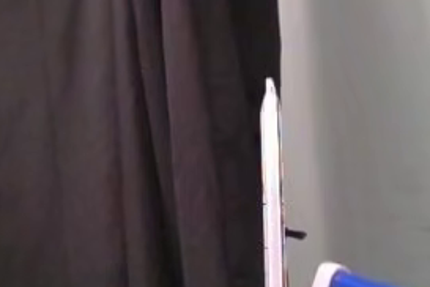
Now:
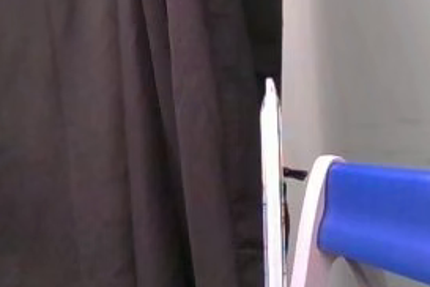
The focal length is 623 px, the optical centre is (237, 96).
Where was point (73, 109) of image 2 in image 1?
[69, 172]
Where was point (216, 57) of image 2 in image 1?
[215, 128]
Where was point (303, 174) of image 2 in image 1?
[300, 234]
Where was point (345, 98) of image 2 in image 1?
[343, 159]
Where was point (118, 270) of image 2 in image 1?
out of view
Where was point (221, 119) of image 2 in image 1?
[219, 191]
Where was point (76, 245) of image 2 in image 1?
out of view
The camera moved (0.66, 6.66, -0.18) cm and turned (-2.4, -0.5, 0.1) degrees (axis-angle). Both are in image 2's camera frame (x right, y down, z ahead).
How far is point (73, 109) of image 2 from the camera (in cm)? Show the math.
In image 1: (69, 172)
Lens distortion: small
Corrected for the turn = (69, 172) rotated by (2.4, 0.5, -0.1) degrees = (76, 146)
Disparity in y = 146 − 109 = 37 px
Pixels from centre = 146 − 96 = 50 px
Depth = (focal length × move down − pixels from centre × move ahead) / disparity = (623 × 6.66 − 50 × (-0.18)) / 37 = (4149.18 − (-9)) / 37 = 4158.18 / 37 = 112.4 cm
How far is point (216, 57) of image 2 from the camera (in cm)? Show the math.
In image 1: (215, 128)
Lens distortion: small
Corrected for the turn = (215, 128) rotated by (2.4, 0.5, -0.1) degrees = (221, 102)
Disparity in y = 102 − 57 = 45 px
Pixels from centre = 102 − 96 = 6 px
Depth = (focal length × move down − pixels from centre × move ahead) / disparity = (623 × 6.66 − 6 × (-0.18)) / 45 = (4149.18 − (-1.08)) / 45 = 4150.26 / 45 = 92.2 cm
